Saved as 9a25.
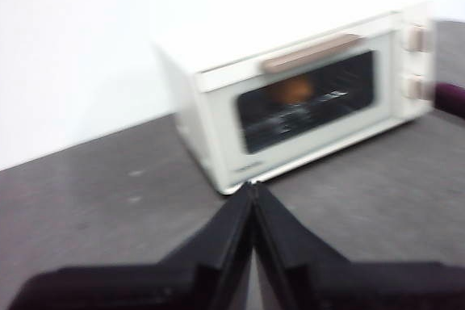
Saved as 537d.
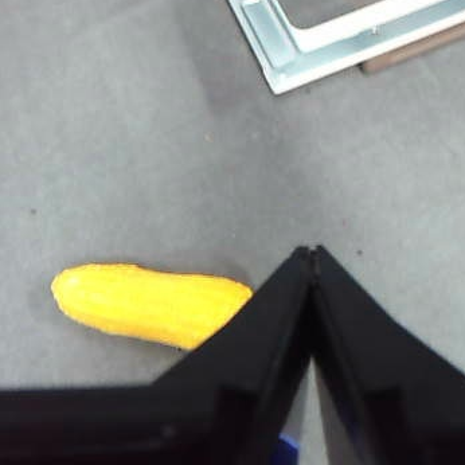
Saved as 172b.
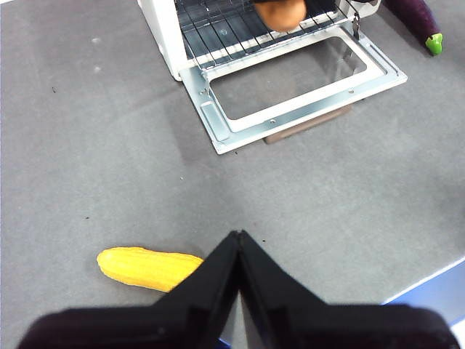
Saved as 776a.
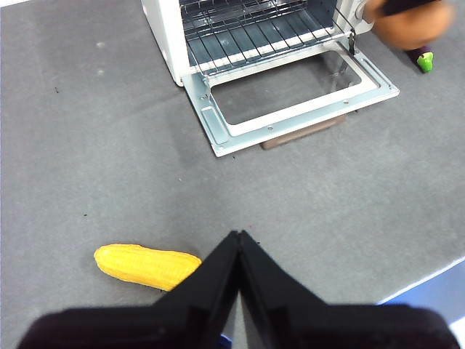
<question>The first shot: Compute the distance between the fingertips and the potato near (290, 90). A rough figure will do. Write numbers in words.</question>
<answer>thirty-five centimetres</answer>
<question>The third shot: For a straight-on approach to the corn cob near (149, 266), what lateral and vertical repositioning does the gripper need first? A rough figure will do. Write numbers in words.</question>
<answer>left ten centimetres / down fifteen centimetres</answer>
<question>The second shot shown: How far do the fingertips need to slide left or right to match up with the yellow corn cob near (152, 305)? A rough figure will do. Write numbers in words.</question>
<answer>left nine centimetres</answer>
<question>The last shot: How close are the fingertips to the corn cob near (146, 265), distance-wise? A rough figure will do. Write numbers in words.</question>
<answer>twenty-eight centimetres</answer>
